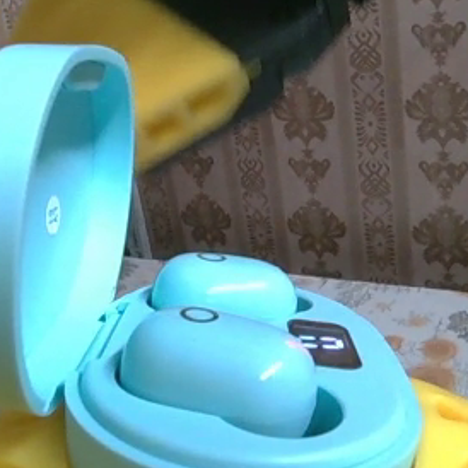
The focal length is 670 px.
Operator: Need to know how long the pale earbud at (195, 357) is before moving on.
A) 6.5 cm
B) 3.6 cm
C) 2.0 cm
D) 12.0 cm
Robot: C
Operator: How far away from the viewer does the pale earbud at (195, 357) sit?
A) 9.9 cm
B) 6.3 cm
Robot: B
